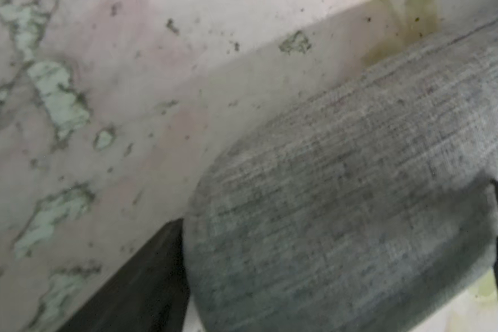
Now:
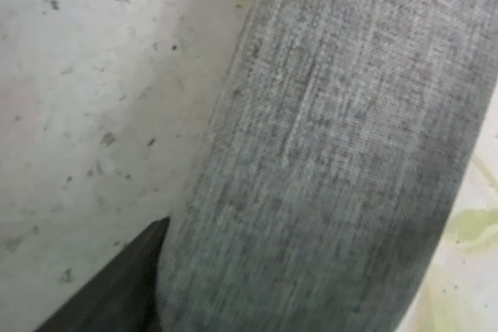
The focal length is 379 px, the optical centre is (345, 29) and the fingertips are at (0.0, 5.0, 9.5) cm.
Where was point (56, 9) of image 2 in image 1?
[237, 51]
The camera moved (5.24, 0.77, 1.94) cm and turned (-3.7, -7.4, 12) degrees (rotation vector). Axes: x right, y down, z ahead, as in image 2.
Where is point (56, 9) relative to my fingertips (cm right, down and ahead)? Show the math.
Match in image 1: (237, 51)
Lens distortion: small
With the camera's turn undone = (237, 51) rotated by (3.7, 7.4, -12) degrees = (292, 43)
Disparity in x = 292 - 56 = 236 px
Pixels from centre = 292 - 345 = -53 px
Depth = (focal length * move right - pixels from centre * move ahead) / disparity = (379 * 5.24 - (-53) * 1.94) / 236 = (1985.96 - (-102.82)) / 236 = 2088.78 / 236 = 8.9 cm
Right of the camera = (x - centre x) * depth / focal length = (56 - 345) * 8.9 / 379 = -6.8 cm
Down from the camera = (y - centre y) * depth / focal length = (9 - 29) * 8.9 / 379 = -0.5 cm
From the fingertips = (right, down, depth) - fingertips = (-6.8, -0.5, 8.9) - (0.0, 5.0, 9.5) = (-6.8, -5.5, -0.6) cm
Is that point where the fingertips would close? no
